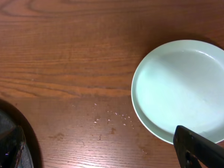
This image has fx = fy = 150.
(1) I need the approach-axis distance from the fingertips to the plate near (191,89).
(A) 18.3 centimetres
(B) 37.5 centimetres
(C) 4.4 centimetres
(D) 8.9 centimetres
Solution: A
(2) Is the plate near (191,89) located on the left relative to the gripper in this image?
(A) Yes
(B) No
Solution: B
